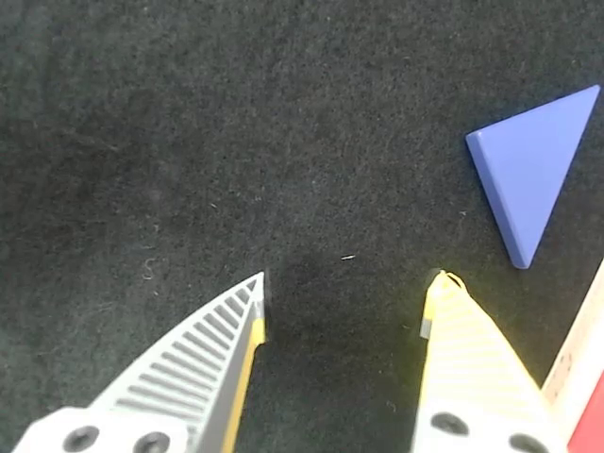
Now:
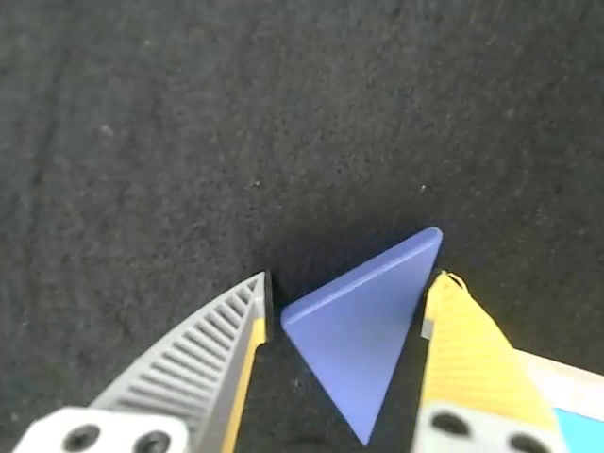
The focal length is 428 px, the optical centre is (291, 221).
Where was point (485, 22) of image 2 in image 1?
out of view
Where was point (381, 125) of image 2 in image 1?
out of view
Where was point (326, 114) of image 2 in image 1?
out of view
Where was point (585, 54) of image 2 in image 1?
out of view
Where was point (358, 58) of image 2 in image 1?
out of view
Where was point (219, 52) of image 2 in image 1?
out of view
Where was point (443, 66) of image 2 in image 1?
out of view
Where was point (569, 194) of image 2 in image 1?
out of view
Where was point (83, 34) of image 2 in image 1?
out of view
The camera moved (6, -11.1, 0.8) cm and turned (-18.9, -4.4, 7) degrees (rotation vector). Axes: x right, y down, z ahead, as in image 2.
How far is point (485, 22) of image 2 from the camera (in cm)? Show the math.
In image 1: out of view, so can't triangulate
Depth ≈ 9.4 cm
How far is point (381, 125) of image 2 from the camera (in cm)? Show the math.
In image 1: out of view, so can't triangulate
Depth ≈ 10.0 cm
